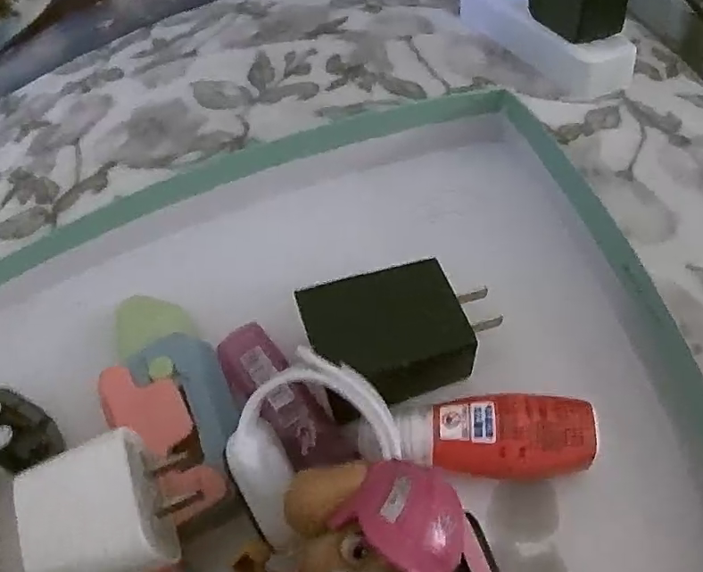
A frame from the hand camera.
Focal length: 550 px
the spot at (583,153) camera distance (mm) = 254
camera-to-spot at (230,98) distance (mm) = 315
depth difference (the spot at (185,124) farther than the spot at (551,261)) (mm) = 93
